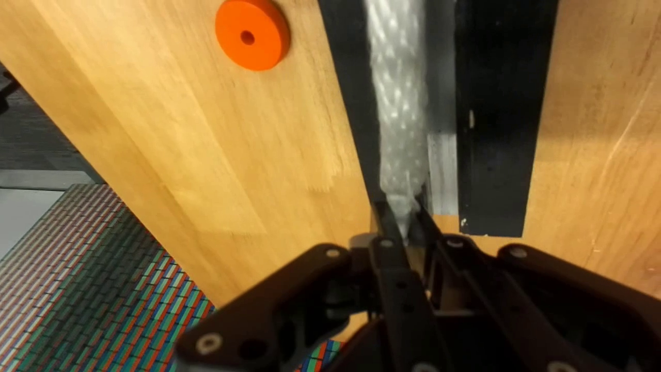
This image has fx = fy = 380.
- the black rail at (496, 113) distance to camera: 128mm
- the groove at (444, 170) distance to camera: 153mm
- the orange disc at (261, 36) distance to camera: 184mm
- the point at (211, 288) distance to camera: 458mm
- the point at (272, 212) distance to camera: 309mm
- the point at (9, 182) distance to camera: 2088mm
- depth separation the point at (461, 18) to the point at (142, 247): 1037mm
